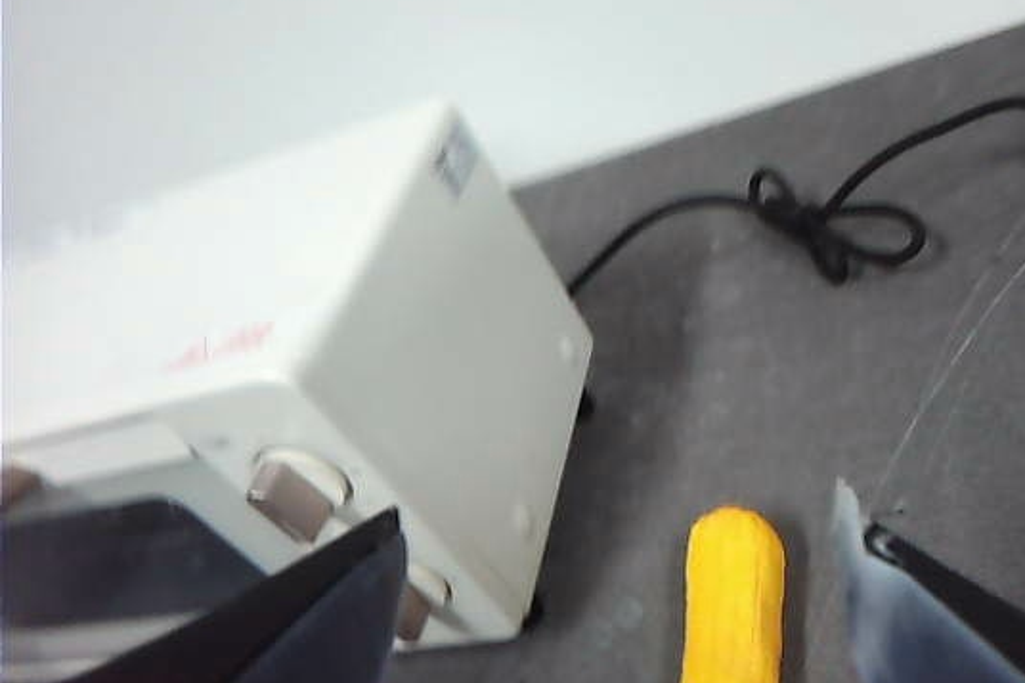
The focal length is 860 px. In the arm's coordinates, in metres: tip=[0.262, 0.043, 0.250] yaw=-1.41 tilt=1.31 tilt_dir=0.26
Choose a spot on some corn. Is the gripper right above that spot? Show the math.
Corn: at (737, 655)
Where the gripper would land: below the picture
Error right in the picture ≈ -0.025 m
Error up in the picture ≈ 0.109 m
Picture right, in the arm's axes = (cos(yaw), sin(yaw)) = (cos(-1.41), sin(-1.41)) = (0.160, -0.987)
Picture up, in the arm's axes = (-sin(yaw), cos(yaw)) = (0.987, 0.160)
Move = error right × picture right + error up × picture up = -0.025 × (0.160, -0.987) + 0.109 × (0.987, 0.160) = (0.104, 0.042) m
Target = tip + move = (0.262, 0.043) + (0.104, 0.042) = (0.366, 0.085) m
Distance to move = √(0.104² + 0.042²) = 0.112 m
Lined up (within 0.02 m)? 0.112 ≥ 0.02, so no
